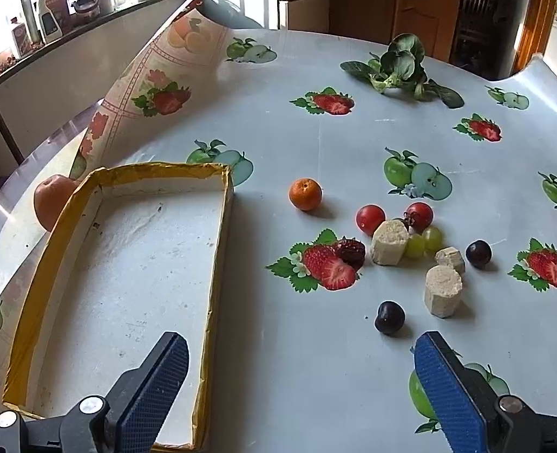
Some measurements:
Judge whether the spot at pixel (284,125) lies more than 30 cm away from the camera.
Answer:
Yep
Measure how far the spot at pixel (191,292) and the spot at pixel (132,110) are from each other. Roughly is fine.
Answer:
Approximately 33 cm.
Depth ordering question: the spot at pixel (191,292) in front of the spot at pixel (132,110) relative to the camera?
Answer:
Yep
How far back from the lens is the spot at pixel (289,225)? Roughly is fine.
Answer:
Depth: 36 cm.
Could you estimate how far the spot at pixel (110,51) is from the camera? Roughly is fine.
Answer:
About 121 cm from the camera.
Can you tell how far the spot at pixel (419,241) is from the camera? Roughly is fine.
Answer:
It's roughly 31 cm from the lens.
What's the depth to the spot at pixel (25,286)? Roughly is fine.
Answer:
31 cm or so.
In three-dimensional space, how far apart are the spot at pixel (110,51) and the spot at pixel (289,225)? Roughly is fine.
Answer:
Looks like 139 cm.
